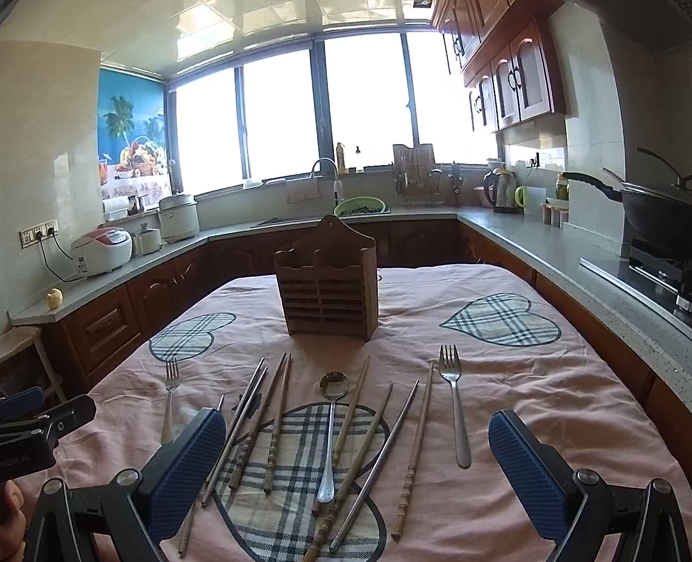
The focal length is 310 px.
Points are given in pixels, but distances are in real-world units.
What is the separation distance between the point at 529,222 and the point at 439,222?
0.484 metres

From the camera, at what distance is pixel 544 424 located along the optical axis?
231 mm

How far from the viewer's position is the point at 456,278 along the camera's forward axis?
0.660 metres

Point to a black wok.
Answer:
[676,224]

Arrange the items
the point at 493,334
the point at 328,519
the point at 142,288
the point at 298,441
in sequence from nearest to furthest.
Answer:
the point at 328,519 < the point at 298,441 < the point at 493,334 < the point at 142,288

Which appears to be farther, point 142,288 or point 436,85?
point 436,85

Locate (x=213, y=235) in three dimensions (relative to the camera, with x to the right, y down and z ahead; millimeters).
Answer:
(-809, -298, 1804)

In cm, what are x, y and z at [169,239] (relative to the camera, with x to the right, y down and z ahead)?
(-112.1, -29.4, 176.4)

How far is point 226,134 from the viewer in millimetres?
2429

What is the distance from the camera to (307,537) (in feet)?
0.554

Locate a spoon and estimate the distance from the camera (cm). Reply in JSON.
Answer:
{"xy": [332, 428], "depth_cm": 27.8}

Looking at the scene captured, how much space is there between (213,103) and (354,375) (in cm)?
286.8

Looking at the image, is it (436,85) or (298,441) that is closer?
(298,441)

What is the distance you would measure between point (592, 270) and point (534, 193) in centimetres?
87.5

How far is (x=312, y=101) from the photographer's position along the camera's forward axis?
2.406 metres

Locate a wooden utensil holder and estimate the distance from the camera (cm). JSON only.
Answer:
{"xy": [328, 286], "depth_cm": 44.6}

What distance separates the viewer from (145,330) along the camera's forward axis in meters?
1.184

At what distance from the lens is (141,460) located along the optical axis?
0.789 feet

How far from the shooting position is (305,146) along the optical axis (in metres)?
2.531

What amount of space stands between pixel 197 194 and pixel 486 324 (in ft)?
8.773

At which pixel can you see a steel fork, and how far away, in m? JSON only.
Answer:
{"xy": [170, 403], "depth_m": 0.336}

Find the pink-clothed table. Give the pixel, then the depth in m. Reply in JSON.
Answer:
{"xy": [580, 403], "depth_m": 0.245}
